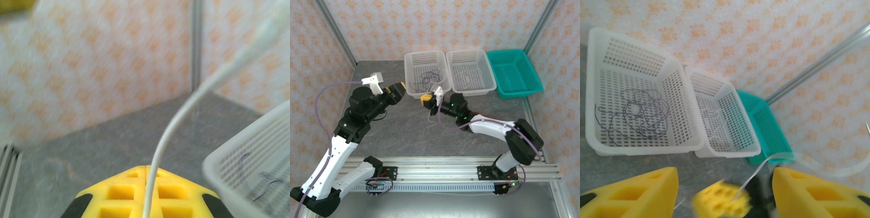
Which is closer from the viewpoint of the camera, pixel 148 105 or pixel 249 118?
pixel 249 118

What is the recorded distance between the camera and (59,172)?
43.1 centimetres

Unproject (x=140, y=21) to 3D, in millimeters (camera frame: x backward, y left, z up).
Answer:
(-592, 21, 286)

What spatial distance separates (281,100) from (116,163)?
48.6 centimetres

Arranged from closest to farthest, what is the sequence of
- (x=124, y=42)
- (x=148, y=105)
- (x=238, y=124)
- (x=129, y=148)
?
(x=129, y=148) → (x=238, y=124) → (x=124, y=42) → (x=148, y=105)

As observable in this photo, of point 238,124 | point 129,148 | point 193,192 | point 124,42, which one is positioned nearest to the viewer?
point 193,192

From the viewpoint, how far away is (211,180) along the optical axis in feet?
0.81

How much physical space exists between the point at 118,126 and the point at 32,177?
266 mm

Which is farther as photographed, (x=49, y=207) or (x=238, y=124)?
(x=238, y=124)

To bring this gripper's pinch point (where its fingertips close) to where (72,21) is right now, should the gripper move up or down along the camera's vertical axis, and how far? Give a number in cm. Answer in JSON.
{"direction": "up", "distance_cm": 28.0}

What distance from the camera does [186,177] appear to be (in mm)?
379

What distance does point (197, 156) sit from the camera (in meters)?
0.43

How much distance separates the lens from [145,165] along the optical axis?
16.71 inches

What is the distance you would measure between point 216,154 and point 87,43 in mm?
478

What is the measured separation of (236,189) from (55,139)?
51.2 cm

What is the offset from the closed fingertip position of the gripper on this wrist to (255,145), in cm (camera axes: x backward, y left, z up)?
(-24.8, -21.0, -3.8)

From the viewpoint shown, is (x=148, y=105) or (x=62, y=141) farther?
(x=148, y=105)

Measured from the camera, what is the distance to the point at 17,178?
429 mm

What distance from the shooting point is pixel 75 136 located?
564 mm

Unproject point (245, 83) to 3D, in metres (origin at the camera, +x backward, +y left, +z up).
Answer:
(-0.584, -0.327, 0.079)

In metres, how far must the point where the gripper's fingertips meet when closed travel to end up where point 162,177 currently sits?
0.02

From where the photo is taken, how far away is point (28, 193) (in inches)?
15.26

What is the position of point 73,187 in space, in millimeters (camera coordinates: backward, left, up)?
(-388, 163, -177)

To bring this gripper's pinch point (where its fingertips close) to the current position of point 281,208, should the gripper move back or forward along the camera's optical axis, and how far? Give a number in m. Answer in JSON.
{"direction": "forward", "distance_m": 0.203}

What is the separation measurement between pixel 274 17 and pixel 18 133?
80.5 centimetres

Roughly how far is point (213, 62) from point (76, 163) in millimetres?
588

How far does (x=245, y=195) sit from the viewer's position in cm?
32.3
